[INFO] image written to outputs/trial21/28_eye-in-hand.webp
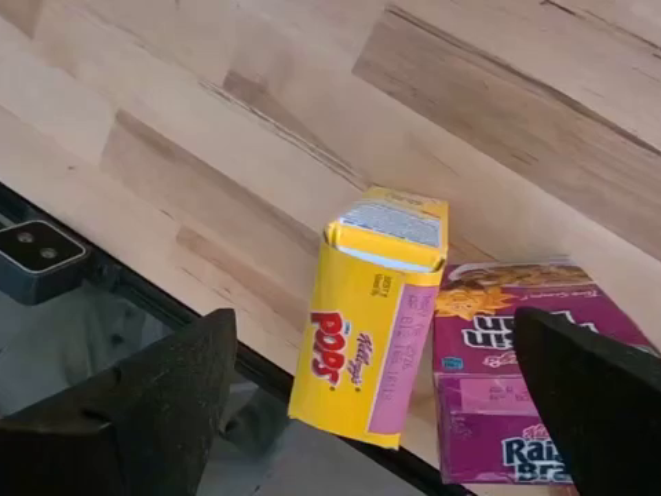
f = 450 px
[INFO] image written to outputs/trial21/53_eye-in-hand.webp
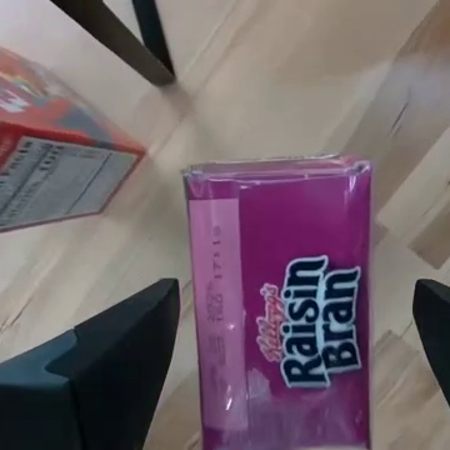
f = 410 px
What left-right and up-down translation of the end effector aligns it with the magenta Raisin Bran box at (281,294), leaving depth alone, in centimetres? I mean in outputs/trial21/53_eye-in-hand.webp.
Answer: That's 0.7 centimeters to the left and 1.2 centimeters up.
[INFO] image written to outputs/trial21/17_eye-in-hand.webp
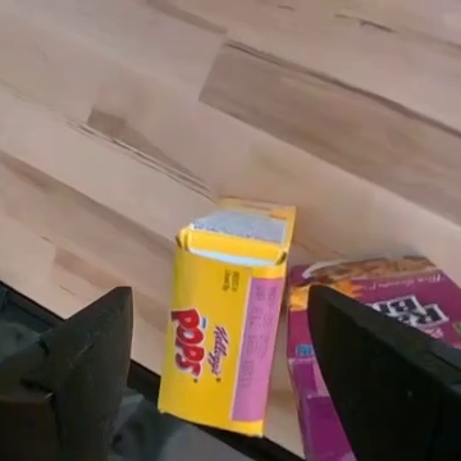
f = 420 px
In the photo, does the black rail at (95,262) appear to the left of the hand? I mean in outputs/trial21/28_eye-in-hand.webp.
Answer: Yes.
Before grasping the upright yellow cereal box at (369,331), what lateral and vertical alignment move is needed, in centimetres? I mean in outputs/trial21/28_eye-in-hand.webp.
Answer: Approximately 0.1 centimeters to the left and 1.7 centimeters down.
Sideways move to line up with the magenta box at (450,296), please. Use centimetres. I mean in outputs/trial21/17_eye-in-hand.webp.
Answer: It comes to 9.7 centimeters to the right.
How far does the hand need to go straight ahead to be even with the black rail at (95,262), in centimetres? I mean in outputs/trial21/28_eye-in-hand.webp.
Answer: 19.1 centimeters.
